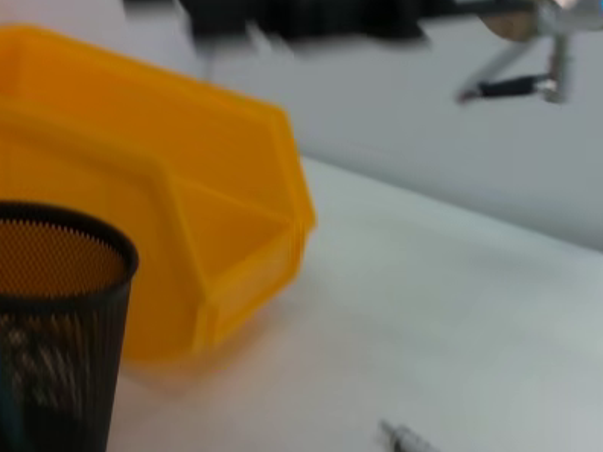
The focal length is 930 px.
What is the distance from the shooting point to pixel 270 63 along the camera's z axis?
0.88 metres

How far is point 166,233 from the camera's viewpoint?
0.43 metres

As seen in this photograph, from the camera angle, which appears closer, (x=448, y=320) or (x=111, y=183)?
(x=111, y=183)

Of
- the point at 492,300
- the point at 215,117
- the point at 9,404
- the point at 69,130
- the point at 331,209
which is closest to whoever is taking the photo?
the point at 9,404

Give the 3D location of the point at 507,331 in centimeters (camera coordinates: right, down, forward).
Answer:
(13.8, 7.0, 61.4)

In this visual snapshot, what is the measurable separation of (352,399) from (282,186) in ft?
0.44

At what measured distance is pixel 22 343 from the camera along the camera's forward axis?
327 millimetres

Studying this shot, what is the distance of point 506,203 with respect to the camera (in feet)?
2.73

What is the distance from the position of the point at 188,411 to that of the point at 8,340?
0.14m

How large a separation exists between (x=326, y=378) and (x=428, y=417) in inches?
2.36

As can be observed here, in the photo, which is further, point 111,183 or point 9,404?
point 111,183

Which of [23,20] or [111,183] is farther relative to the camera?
[23,20]

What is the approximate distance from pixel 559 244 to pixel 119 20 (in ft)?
1.33

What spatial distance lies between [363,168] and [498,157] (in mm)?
127

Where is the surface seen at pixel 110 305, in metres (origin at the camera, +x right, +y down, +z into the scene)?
(-0.070, 0.029, 0.341)

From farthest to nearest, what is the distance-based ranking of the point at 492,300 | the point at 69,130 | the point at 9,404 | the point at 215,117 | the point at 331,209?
the point at 331,209
the point at 492,300
the point at 215,117
the point at 69,130
the point at 9,404

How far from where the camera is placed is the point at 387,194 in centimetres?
82.5

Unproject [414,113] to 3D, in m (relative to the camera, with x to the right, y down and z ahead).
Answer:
(0.103, -0.102, 0.840)

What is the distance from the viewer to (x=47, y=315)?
0.32 metres

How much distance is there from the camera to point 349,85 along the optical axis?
85.6cm

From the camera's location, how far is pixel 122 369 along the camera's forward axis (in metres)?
0.48

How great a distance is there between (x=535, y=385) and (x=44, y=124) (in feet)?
1.04

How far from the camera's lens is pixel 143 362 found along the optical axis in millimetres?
486
